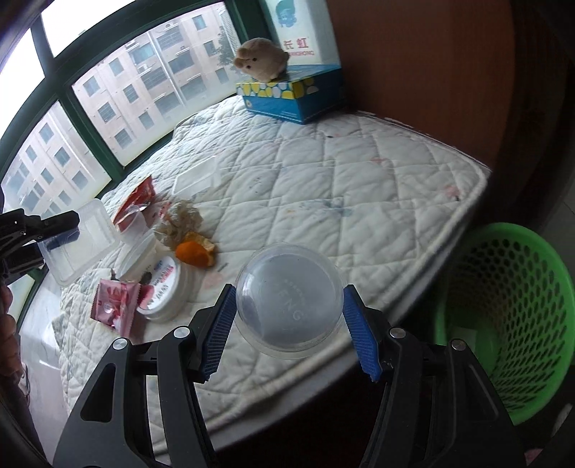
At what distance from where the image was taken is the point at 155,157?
0.540 metres

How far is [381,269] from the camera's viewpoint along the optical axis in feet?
0.595

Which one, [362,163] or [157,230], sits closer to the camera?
[157,230]

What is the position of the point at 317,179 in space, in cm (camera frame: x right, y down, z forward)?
(3.5, -6.6, 27.4)

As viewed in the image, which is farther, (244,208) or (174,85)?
(174,85)

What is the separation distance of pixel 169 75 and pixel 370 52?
61.4 centimetres

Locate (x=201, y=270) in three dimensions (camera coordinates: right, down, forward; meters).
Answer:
(-0.102, 0.044, 0.240)

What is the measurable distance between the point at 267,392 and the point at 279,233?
0.159 metres

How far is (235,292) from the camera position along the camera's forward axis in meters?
0.107

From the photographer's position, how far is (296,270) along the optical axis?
0.334 feet

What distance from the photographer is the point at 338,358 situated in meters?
0.153

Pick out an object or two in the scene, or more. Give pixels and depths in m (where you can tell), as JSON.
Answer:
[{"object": "clear round container", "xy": [287, 306]}, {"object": "green basket", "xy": [510, 324]}, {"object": "quilted mattress", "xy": [359, 187], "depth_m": 0.246}]

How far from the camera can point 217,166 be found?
372mm

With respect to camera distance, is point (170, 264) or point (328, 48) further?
point (328, 48)

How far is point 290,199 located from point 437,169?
0.195 meters

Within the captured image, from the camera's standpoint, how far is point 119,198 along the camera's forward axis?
0.465 m

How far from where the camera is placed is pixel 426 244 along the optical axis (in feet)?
0.593
